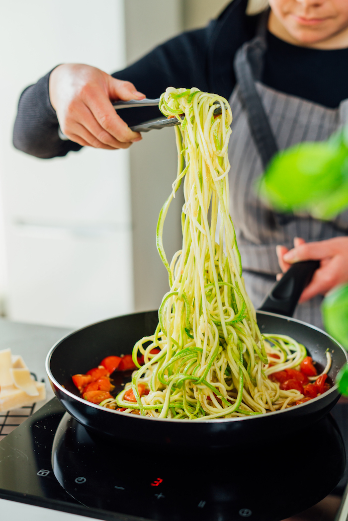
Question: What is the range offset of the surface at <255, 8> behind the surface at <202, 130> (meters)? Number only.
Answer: 0.360

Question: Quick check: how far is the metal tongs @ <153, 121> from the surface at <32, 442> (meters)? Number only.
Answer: 0.311

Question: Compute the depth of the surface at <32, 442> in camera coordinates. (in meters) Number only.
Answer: 0.636

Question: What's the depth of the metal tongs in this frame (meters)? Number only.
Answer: 0.675

